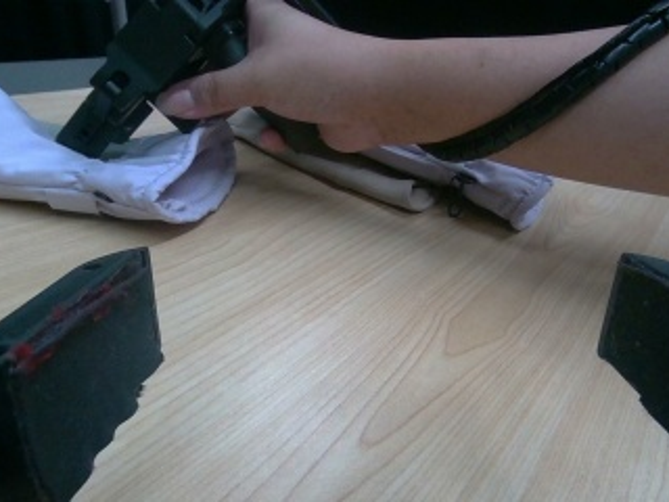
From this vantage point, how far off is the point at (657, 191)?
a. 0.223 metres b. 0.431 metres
a
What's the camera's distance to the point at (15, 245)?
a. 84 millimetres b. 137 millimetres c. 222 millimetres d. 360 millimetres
c
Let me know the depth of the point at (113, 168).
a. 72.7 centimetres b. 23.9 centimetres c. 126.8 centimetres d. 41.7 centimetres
b
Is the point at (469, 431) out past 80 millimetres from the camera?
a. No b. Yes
b
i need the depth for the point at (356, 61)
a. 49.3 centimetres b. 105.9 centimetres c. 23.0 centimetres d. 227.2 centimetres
c
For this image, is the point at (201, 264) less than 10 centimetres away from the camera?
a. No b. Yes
a
